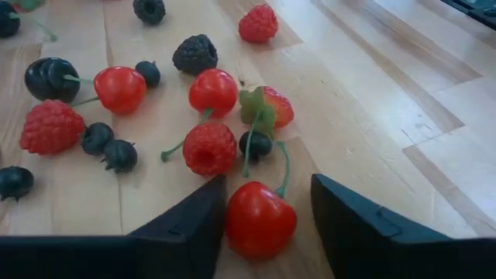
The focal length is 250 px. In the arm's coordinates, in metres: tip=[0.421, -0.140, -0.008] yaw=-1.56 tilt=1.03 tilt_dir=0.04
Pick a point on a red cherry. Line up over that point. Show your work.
Red cherry: at (232, 221)
Going straight down, the gripper lands at: (272, 188)
Error right in the image ≈ -0.015 m
Error up in the image ≈ -0.021 m
Image right, in the arm's axes = (cos(yaw), sin(yaw)) = (cos(-1.56), sin(-1.56)) = (0.011, -1.000)
Image up, in the arm's axes = (-sin(yaw), cos(yaw)) = (1.000, 0.011)
Move = error right × image right + error up × image up = -0.015 × (0.011, -1.000) + (-0.021) × (1.000, 0.011) = (-0.021, 0.015) m
Goal = tip + move = (0.421, -0.140) + (-0.021, 0.015) = (0.400, -0.125) m
Length of the move = √((-0.021)² + 0.015²) = 0.026 m
Lined up already (within 0.02 m)? 0.026 ≥ 0.02, so no
